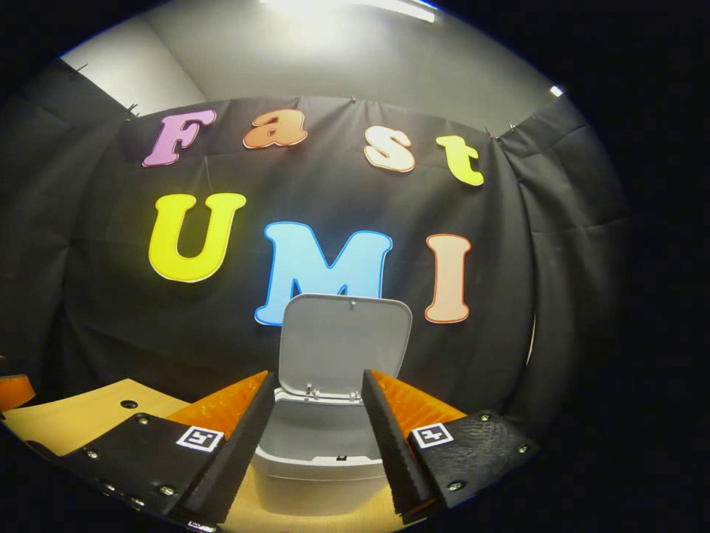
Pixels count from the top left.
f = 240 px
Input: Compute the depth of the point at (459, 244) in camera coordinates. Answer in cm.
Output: It's roughly 69.9 centimetres from the lens.
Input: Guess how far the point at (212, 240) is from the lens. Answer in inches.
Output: 21.2 inches or so.
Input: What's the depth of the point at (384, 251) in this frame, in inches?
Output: About 25.1 inches from the camera.
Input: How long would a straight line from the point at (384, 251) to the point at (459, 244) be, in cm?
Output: Around 26.7 centimetres.
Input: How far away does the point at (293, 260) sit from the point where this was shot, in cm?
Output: I'd estimate 58.0 centimetres.
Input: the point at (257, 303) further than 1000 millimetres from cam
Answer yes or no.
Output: No.
